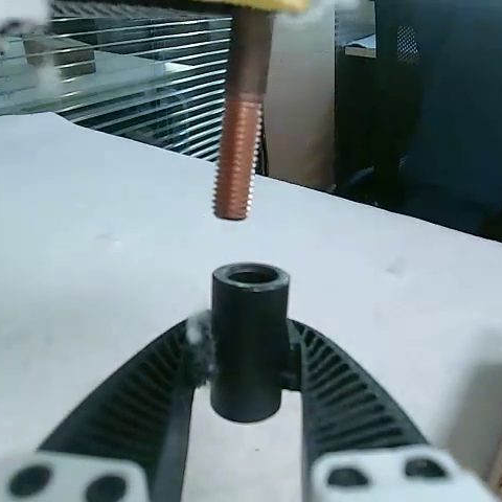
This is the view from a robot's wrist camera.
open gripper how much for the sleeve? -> approx. 2.0 cm
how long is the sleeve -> approx. 4.2 cm
